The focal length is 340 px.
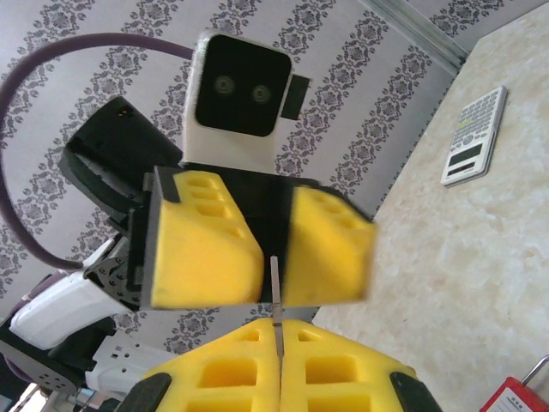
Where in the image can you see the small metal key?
(275, 287)

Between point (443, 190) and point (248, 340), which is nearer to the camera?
point (248, 340)

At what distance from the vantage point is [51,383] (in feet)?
1.360

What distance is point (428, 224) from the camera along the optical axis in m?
0.537

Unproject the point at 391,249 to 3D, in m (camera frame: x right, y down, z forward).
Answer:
(0.205, 0.070, 0.592)

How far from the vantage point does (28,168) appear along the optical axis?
67.0 cm

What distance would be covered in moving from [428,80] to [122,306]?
2.652 ft

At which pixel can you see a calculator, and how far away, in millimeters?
(474, 136), 526 millimeters

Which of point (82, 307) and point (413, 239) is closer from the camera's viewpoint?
point (82, 307)

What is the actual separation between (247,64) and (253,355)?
0.413 ft

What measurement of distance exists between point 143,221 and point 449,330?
38.2cm

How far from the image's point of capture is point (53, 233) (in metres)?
0.691

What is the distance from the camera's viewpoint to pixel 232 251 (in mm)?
94

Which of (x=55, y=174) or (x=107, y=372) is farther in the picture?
(x=55, y=174)

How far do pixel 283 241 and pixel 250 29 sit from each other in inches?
27.45

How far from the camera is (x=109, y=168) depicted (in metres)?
0.226

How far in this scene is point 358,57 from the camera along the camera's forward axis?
769mm

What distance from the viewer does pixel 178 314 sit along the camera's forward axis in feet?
2.449

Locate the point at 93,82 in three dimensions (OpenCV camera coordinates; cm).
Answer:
(-36.8, -25.7, 67.7)
